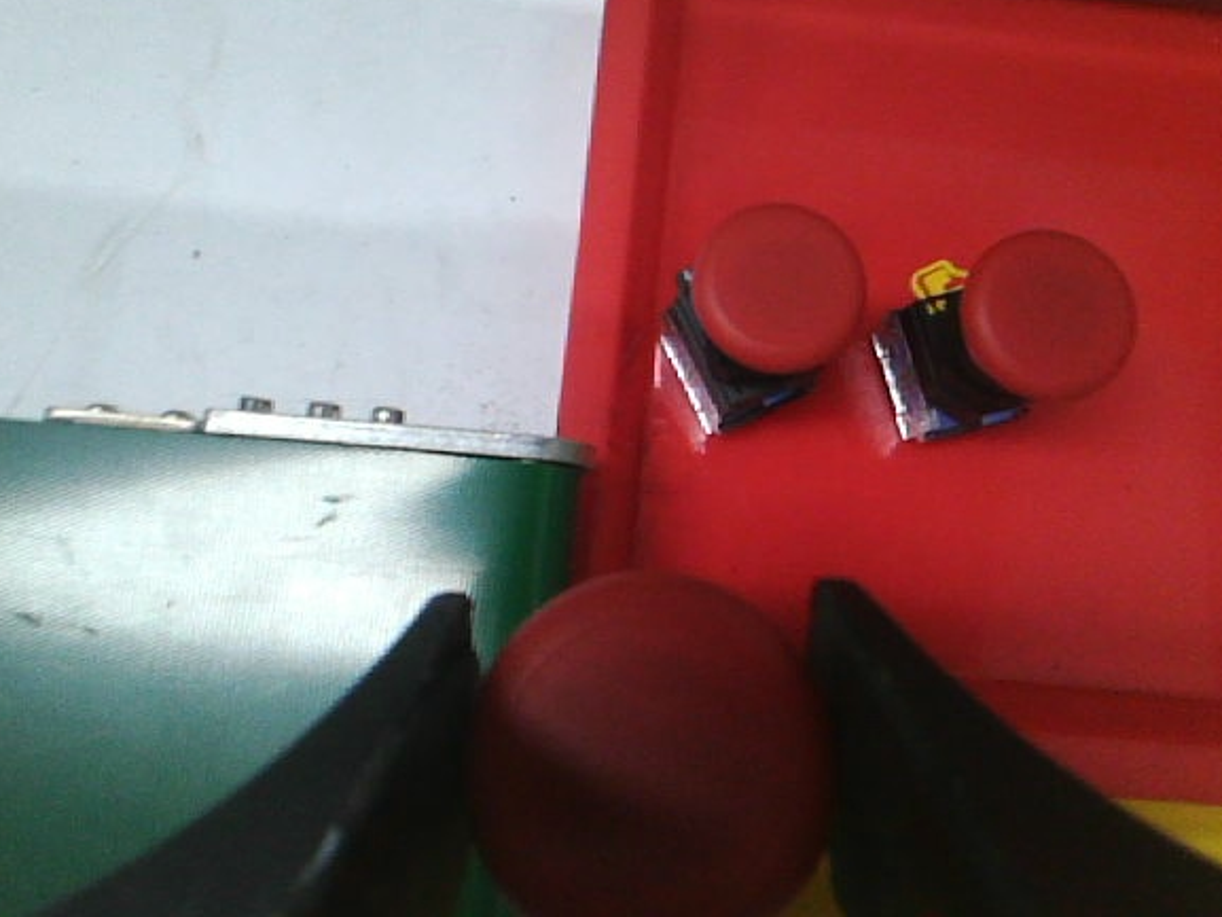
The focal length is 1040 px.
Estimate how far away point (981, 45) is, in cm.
32.7
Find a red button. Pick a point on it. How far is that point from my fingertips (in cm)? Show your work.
Where the fingertips would meet: at (664, 670), depth ≈ 11.7 cm
Red button: at (778, 286), depth ≈ 22.4 cm
Ahead = object depth − fingertip depth = 22.4 − 11.7 = 10.7 cm
Right of the fingertips ≈ 2.7 cm
Down from the fingertips ≈ -5.3 cm
Distance = √(ahead² + right² + down²) = √(10.7² + 2.7² + (-5.3)²) = 12.2 cm
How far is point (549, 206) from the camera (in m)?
0.307
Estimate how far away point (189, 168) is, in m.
0.302
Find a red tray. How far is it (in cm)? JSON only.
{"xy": [1102, 558], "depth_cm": 28.9}
